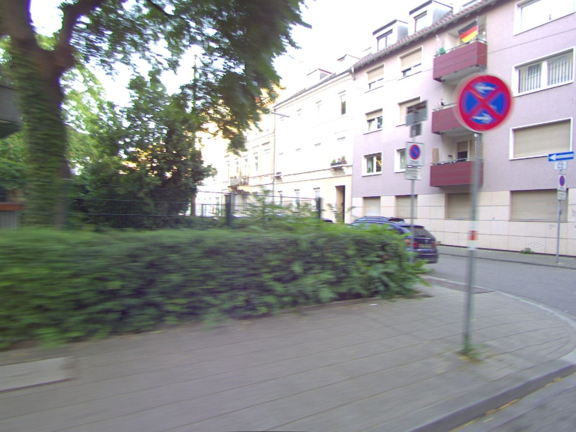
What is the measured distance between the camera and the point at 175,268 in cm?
420

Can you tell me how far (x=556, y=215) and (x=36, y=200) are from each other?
18.5 m

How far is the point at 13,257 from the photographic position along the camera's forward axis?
3.31 metres

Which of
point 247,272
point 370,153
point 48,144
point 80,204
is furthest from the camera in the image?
point 370,153

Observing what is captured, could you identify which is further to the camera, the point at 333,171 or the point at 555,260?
the point at 333,171

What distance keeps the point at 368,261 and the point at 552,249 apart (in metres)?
13.5

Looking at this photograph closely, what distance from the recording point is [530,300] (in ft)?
23.8

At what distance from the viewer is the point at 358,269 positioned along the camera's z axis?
6.20 metres

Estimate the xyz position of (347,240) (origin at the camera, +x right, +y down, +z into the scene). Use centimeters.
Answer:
(99, 40, 601)

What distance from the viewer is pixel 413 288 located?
698 centimetres

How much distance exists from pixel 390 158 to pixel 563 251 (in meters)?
10.1

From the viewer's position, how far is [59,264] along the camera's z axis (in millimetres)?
3486

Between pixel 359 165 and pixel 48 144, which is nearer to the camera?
pixel 48 144

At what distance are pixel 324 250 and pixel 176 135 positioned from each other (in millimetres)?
12106

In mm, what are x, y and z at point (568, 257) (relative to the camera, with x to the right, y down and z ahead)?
(10859, 1537, 14373)

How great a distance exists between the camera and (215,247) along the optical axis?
4486 millimetres

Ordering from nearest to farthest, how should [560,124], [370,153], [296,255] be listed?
[296,255] < [560,124] < [370,153]

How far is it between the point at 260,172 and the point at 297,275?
3199 centimetres

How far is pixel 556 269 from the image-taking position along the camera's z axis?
1101 cm

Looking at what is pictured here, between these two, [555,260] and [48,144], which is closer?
[48,144]

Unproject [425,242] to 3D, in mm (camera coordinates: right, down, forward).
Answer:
(3979, 741, 10563)

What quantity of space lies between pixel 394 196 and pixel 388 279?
680 inches

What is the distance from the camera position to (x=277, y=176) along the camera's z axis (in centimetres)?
3399
